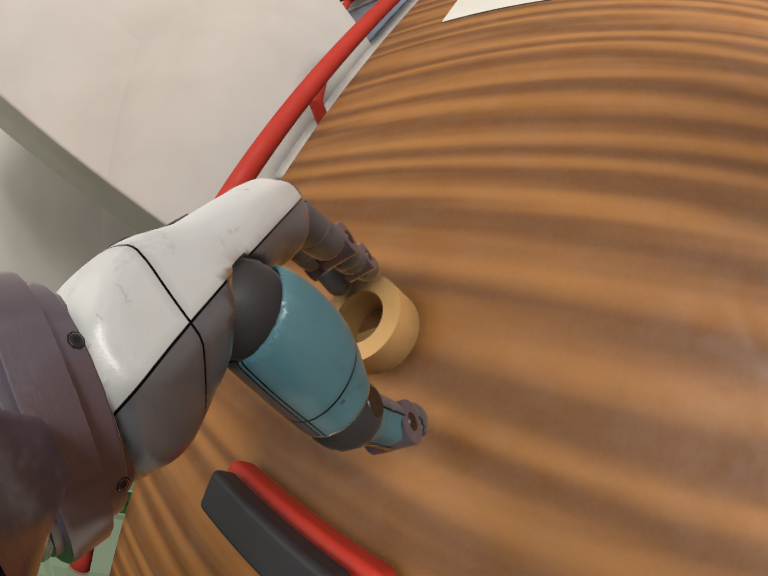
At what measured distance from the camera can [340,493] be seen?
218mm

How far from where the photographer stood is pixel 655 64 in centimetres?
23.9

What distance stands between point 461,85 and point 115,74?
0.536 meters

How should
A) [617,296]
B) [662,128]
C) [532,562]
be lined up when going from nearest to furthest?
[532,562] < [617,296] < [662,128]

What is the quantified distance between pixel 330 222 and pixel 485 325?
0.117 m

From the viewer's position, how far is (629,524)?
0.125 meters

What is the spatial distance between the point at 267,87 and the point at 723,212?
74.6 cm

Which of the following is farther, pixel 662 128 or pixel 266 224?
pixel 662 128

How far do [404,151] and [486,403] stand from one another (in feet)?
0.887

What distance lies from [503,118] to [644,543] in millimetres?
350

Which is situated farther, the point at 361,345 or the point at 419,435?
the point at 361,345

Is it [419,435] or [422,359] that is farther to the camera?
[422,359]

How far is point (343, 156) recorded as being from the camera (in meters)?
0.427

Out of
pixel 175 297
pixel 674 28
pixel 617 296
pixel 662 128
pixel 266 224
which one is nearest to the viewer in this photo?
pixel 175 297

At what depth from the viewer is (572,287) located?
8.06 inches

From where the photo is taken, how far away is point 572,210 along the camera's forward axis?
0.228 meters

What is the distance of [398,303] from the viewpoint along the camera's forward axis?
0.235 m

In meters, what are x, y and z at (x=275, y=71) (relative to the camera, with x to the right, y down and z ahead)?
(-0.224, -0.447, 0.635)

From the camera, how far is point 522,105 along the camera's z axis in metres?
0.306

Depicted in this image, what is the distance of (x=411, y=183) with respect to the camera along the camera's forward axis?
1.089ft

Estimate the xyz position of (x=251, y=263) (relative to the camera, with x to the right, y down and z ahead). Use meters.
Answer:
(-0.037, -0.007, 0.097)

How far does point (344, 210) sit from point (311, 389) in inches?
11.30

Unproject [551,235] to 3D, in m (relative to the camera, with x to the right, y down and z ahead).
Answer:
(0.115, -0.036, 0.229)
